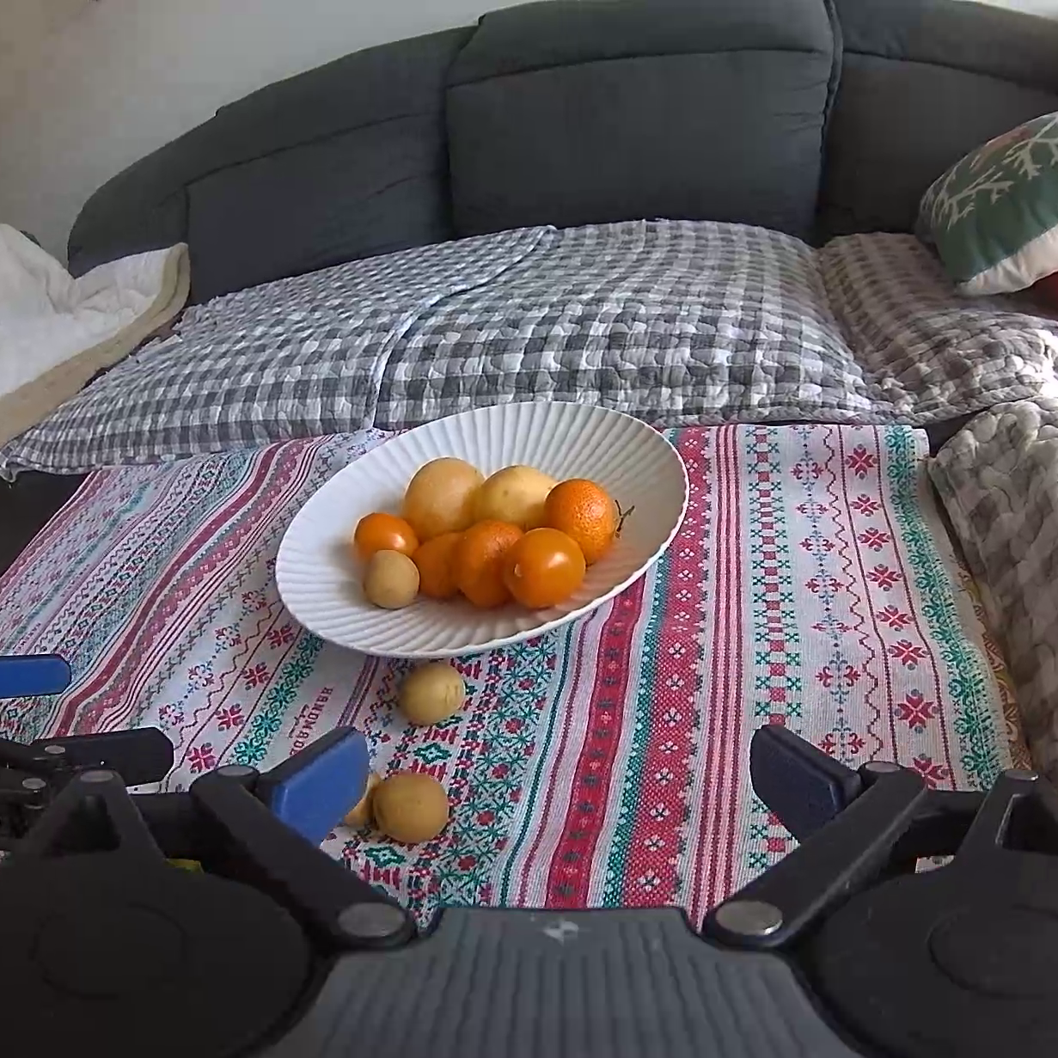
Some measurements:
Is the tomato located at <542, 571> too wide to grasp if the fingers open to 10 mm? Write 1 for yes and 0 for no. 1
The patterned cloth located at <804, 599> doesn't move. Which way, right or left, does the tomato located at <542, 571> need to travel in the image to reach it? right
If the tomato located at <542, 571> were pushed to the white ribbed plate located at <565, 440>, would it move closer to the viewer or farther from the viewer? farther
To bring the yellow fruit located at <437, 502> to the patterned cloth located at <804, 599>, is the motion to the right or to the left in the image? right
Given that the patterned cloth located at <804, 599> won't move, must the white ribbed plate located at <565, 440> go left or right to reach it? right
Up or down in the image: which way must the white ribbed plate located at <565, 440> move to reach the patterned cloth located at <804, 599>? down
